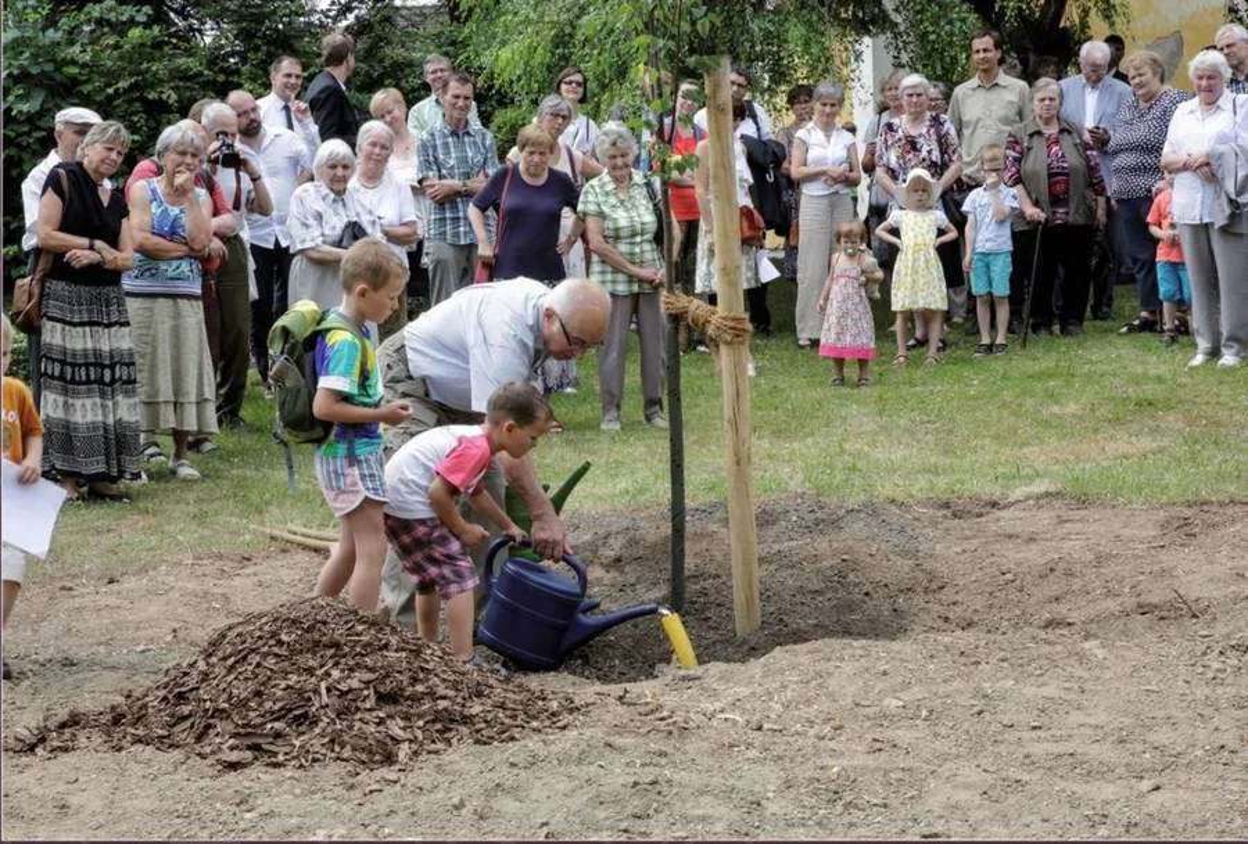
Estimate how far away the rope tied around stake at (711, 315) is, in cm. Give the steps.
Opposite edges: (663, 307), (751, 336)
Actual size ≈ 36.1 cm
Apparent size = sqrt((751 - 663)^2 + (336 - 307)^2) = 93 px
Focal length ≈ 1800 px
Depth = focal length * actual size / apparent size = 1800 * 36.1 / 93 = 698.7 cm
